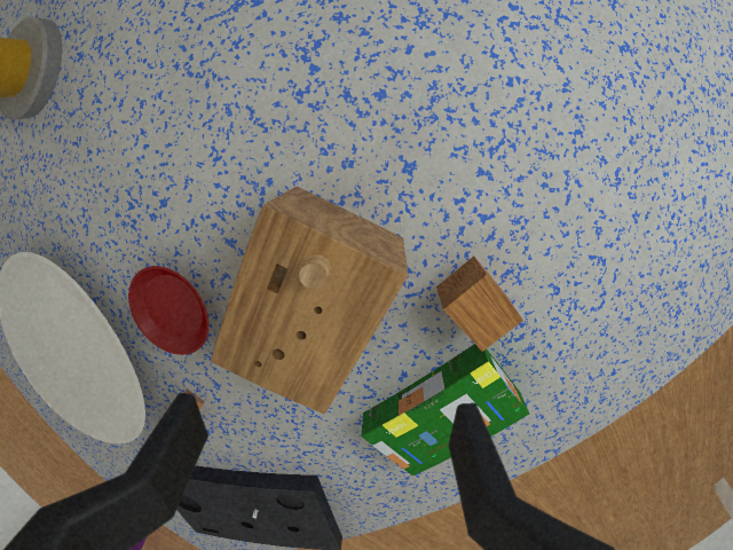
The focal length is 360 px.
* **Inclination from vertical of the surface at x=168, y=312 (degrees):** 90 deg
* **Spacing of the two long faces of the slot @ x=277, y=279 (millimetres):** 6 mm
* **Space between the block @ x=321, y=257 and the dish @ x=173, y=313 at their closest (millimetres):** 25 mm
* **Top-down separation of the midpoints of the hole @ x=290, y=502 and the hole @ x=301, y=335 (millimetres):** 230 mm
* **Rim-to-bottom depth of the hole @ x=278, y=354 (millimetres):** 6 mm
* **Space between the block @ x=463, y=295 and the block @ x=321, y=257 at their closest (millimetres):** 34 mm
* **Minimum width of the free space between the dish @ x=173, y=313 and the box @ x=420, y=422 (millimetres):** 132 mm
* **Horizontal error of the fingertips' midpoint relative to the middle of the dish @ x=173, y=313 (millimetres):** 153 mm
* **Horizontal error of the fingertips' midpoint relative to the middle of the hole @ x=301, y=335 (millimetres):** 39 mm
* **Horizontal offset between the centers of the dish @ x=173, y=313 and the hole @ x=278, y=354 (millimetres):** 105 mm
